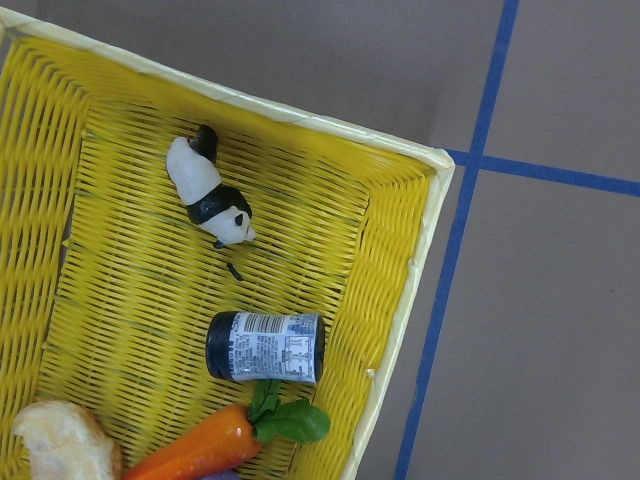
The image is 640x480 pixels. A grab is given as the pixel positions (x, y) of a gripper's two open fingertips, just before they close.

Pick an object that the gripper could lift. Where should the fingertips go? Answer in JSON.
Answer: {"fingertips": [[256, 389], [266, 289]]}

